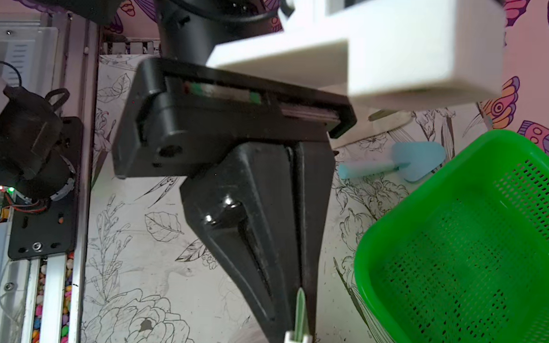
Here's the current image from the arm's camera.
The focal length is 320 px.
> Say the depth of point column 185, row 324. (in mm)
Approximately 401 millimeters
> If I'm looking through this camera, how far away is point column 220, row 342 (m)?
Approximately 0.394 meters
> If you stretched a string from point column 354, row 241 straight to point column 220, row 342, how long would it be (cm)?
Approximately 23.0 centimeters
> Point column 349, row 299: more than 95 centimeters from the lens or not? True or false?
False
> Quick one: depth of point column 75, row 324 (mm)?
Approximately 392 millimeters
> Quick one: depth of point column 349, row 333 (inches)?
Approximately 16.1 inches
